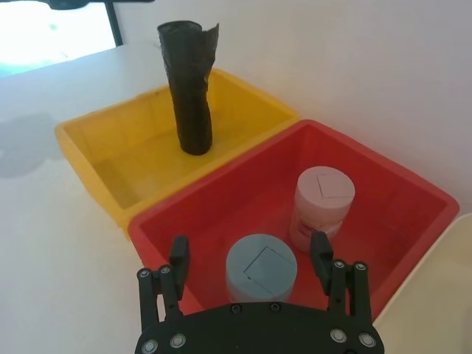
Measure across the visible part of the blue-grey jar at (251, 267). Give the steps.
Actual size: about 4.9 cm
Endpoints: (226, 267), (297, 267)
Size in pixels = 297 - 226 = 71 px
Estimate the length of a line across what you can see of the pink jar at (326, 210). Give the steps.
Actual size: about 4.6 cm
Endpoints: (294, 204), (346, 215)
Size in pixels = sqrt((346 - 294)^2 + (215 - 204)^2) = 53 px
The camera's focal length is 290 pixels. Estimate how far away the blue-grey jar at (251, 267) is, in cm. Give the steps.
Distance from the camera = focal length * actual size / size in pixels = 290 * 4.9 / 71 = 20.0 cm
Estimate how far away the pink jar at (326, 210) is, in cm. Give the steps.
Distance from the camera = focal length * actual size / size in pixels = 290 * 4.6 / 53 = 25.2 cm
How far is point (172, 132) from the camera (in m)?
0.435
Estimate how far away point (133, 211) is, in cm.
25.0
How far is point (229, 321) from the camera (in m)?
0.106
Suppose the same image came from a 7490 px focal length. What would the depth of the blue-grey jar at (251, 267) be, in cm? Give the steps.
Distance from the camera = focal length * actual size / size in pixels = 7490 * 4.9 / 71 = 516.9 cm
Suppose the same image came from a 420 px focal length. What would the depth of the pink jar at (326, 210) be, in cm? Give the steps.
Distance from the camera = focal length * actual size / size in pixels = 420 * 4.6 / 53 = 36.5 cm
